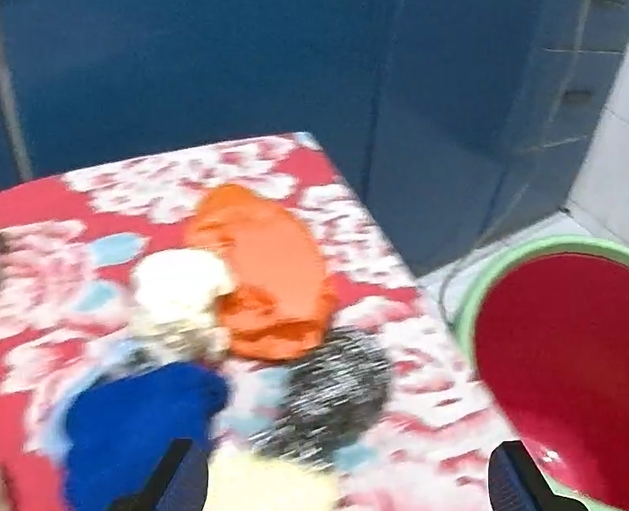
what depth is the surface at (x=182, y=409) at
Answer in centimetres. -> 20.4
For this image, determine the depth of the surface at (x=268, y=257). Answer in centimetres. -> 27.1
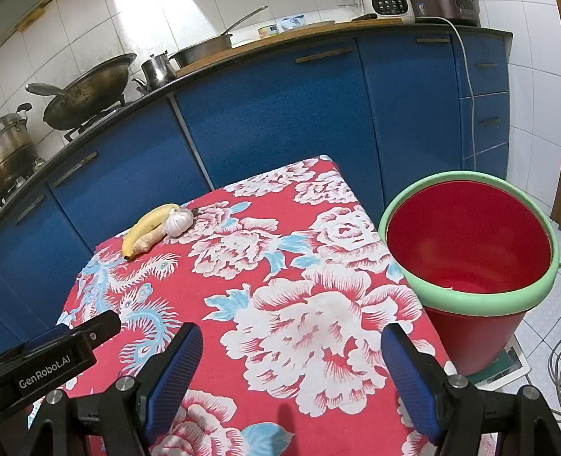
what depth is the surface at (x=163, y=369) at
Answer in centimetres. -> 7.8
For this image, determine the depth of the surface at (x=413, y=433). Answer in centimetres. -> 12.7
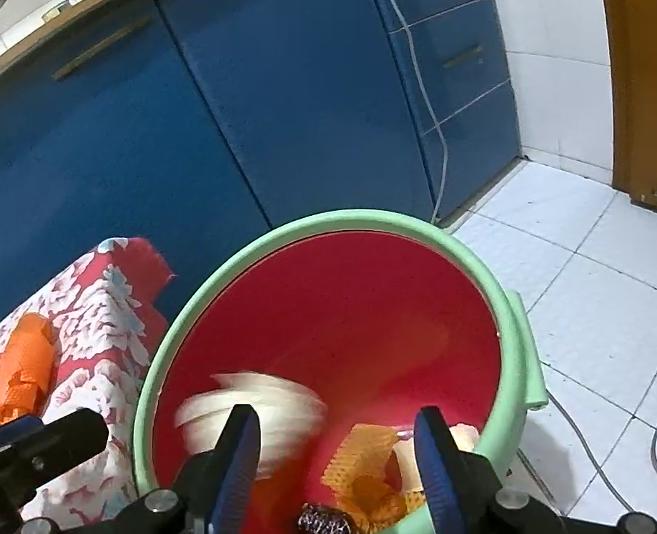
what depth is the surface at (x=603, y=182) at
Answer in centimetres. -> 101.6
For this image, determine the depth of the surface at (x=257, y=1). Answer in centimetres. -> 59.8
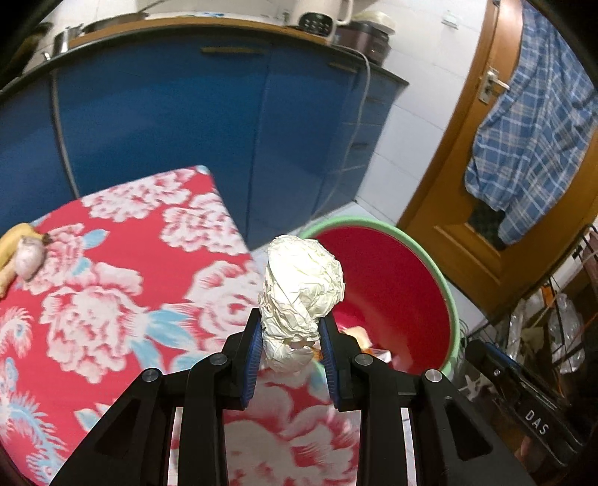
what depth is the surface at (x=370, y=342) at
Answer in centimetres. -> 43.8
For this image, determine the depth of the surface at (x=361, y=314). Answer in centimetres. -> 44.1
